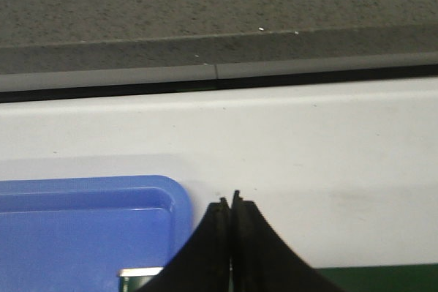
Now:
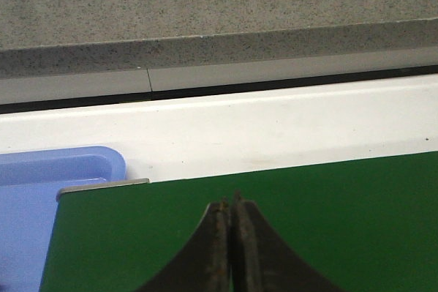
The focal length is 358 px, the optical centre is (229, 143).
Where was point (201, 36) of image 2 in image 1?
[295, 31]
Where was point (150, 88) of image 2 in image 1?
[216, 76]
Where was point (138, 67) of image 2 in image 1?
[205, 64]
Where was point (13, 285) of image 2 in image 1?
out of view
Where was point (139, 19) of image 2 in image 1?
out of view
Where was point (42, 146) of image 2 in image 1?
[95, 154]
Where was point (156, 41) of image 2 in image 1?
[233, 38]
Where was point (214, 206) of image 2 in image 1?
on the gripper
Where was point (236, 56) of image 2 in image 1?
[338, 52]
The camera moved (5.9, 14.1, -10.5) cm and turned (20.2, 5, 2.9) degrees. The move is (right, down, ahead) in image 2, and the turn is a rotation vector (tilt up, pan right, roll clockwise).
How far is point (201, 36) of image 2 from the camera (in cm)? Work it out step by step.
In image 1: (295, 31)
Lens distortion: small
Without the rotation = (295, 31) rotated by (-20.2, -5, -2.9) degrees = (258, 159)
Disparity in y = 159 - 36 = 123 px
Pixels from centre = 159 - 143 = 16 px
Depth = (focal length * move down - pixels from centre * move ahead) / disparity = (358 * 14.1 - 16 * (-10.5)) / 123 = (5047.8 - (-168)) / 123 = 5215.8 / 123 = 42.4 cm
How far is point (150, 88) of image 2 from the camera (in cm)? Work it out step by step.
In image 1: (216, 76)
Lens distortion: small
Without the rotation = (216, 76) rotated by (-20.2, -5, -2.9) degrees = (184, 205)
Disparity in y = 205 - 88 = 117 px
Pixels from centre = 205 - 143 = 62 px
Depth = (focal length * move down - pixels from centre * move ahead) / disparity = (358 * 14.1 - 62 * (-10.5)) / 117 = (5047.8 - (-651)) / 117 = 5698.8 / 117 = 48.7 cm
